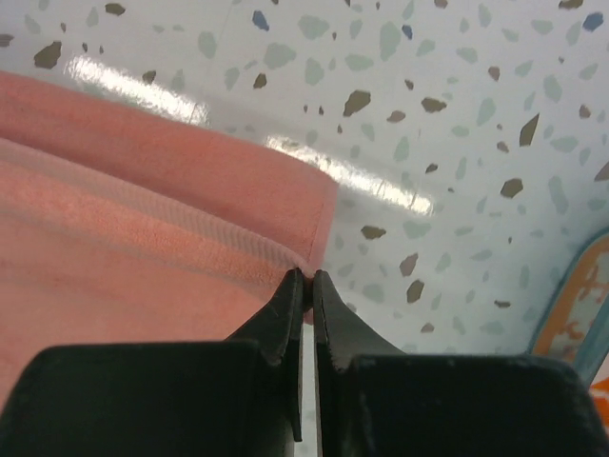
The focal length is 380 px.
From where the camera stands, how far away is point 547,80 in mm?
284

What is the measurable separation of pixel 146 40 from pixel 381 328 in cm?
28.6

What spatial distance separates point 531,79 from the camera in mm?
284

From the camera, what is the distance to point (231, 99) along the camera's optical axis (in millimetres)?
280

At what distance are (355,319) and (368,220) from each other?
20.8 centimetres

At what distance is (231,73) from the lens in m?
0.277

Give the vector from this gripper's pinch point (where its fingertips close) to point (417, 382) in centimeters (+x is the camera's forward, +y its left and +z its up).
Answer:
(-11.8, -1.0, 0.5)

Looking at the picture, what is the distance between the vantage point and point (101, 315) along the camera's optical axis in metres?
0.304

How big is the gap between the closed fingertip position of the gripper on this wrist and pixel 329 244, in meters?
0.150

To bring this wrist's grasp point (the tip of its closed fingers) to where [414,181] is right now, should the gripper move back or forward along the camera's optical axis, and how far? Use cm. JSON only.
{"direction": "forward", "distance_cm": 14.4}

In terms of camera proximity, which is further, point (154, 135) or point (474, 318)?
point (474, 318)

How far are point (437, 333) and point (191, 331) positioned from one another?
0.203 meters

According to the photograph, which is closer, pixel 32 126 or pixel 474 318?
pixel 32 126

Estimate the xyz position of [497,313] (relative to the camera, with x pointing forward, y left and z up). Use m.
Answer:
(0.311, -0.155, -0.066)

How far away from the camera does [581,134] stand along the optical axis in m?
0.292

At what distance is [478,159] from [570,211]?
90 mm

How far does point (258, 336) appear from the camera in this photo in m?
0.082

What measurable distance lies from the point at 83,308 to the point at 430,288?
28.5cm

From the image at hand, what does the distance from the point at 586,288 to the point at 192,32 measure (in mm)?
360

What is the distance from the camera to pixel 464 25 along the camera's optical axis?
0.277 metres

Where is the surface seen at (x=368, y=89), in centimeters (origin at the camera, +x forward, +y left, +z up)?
(28.2, -4.3, 10.9)

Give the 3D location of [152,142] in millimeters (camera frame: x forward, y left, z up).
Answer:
(269, 115, 66)

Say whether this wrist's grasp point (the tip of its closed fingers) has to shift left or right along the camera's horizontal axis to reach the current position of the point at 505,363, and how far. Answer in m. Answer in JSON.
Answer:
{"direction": "right", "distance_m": 0.019}

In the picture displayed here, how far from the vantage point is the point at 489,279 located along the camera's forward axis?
12.08 inches
